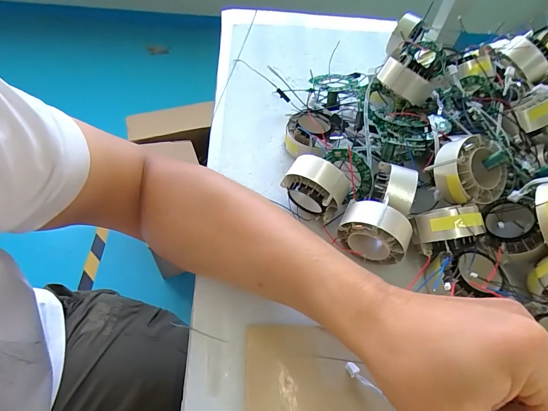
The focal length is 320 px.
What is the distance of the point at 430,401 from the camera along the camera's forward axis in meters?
0.160

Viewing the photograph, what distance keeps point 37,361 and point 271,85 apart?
0.424 metres

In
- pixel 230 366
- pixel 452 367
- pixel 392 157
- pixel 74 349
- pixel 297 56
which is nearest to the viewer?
pixel 452 367

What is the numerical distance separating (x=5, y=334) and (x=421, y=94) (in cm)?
49.0

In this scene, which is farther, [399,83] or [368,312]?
[399,83]

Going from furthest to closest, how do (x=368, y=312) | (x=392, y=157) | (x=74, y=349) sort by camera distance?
(x=74, y=349) > (x=392, y=157) > (x=368, y=312)

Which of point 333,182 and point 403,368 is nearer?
point 403,368

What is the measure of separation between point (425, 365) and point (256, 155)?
0.309 meters

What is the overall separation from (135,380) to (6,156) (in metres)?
0.309

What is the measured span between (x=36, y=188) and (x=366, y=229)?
0.263 m

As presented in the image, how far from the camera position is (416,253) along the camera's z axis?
349 mm

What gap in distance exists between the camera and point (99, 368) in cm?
39.4

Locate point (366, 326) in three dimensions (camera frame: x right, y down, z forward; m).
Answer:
(0.054, 0.070, 0.186)

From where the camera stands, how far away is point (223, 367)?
0.275 meters

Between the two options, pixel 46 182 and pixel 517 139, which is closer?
pixel 46 182

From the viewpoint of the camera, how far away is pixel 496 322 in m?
0.160

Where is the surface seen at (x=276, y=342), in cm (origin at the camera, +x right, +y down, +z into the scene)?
(0.3, 12.2, 28.7)

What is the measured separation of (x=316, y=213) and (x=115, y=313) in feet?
1.073

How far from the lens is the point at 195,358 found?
276mm

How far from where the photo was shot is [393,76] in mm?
376

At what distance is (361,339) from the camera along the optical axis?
18.6 cm

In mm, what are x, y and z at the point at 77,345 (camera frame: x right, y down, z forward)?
(-248, 177, 408)

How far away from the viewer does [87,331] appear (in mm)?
428
